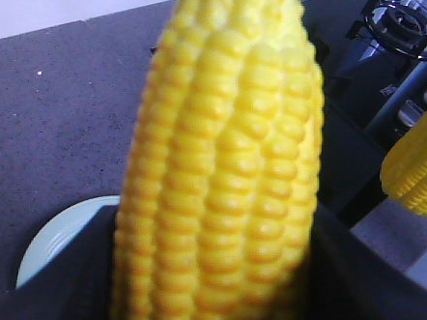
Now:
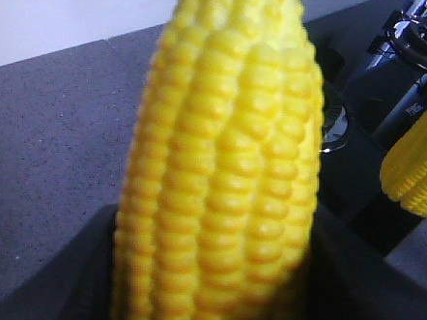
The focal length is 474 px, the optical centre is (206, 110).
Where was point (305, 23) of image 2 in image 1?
hidden
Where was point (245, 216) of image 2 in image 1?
moved
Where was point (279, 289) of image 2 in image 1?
on the gripper
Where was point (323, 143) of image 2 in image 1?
hidden
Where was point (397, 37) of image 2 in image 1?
[375, 22]
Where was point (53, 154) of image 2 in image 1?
[27, 127]
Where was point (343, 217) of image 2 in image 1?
hidden
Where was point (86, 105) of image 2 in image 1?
[62, 82]
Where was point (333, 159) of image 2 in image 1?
hidden
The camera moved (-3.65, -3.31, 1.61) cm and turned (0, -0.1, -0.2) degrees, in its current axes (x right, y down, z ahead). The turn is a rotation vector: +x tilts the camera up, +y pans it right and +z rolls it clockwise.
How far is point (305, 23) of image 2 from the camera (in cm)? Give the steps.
In image 1: hidden, so can't triangulate
Depth ≈ 94.1 cm
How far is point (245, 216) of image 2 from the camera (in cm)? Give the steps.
In image 1: it moved, so can't triangulate
Depth ≈ 8.9 cm
